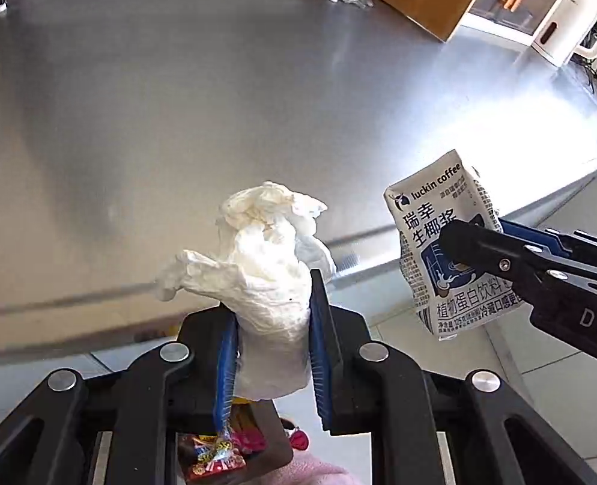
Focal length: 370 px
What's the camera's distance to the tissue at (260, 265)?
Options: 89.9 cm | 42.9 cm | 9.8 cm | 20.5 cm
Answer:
9.8 cm
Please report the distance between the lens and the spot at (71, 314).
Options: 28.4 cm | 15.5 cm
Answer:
15.5 cm
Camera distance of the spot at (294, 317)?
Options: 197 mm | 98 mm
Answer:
98 mm
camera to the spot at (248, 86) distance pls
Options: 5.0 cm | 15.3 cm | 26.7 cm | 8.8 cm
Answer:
26.7 cm
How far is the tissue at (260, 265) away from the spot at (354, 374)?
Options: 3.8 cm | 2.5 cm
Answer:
3.8 cm
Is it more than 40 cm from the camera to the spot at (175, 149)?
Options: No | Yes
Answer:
No
